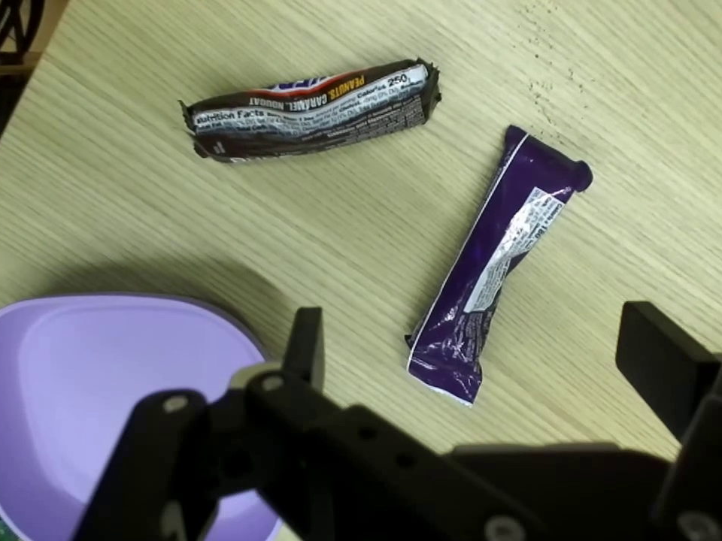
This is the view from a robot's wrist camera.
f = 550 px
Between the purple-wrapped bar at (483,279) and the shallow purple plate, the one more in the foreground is the purple-wrapped bar.
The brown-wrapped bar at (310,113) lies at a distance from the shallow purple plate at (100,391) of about 21.9 cm.
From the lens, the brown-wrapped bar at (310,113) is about 26.6 cm away.
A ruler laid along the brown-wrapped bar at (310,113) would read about 12.1 cm.
